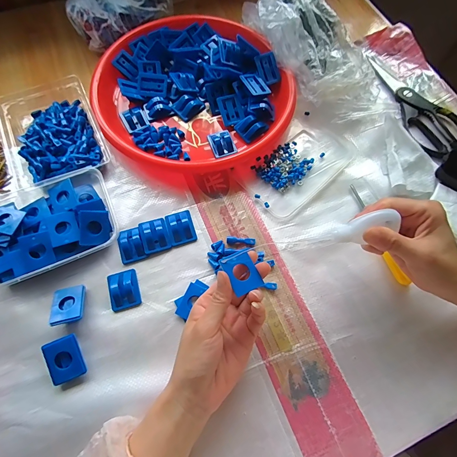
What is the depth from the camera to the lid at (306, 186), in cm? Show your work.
Edges: (334, 138), (266, 209)
True size across the view ≈ 14.2 cm
Size in pixels = √((334 - 266)² + (209 - 138)²) = 98 px
Focal length ≈ 290 px
Distance = focal length × true size / size in pixels = 290 × 14.2 / 98 = 42.0 cm
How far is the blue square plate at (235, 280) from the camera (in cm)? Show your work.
Edges: (231, 254), (249, 292)
True size across the view ≈ 4.1 cm
Size in pixels = √((249 - 231)² + (292 - 254)²) = 42 px
Distance = focal length × true size / size in pixels = 290 × 4.1 / 42 = 28.3 cm
